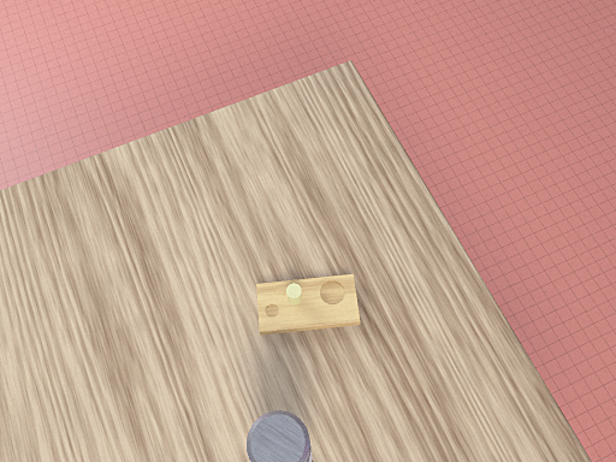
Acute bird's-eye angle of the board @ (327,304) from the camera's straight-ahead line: 87°
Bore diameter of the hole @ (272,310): 0.015 meters
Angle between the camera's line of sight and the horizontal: 65°
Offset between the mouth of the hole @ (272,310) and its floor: 0.003 meters
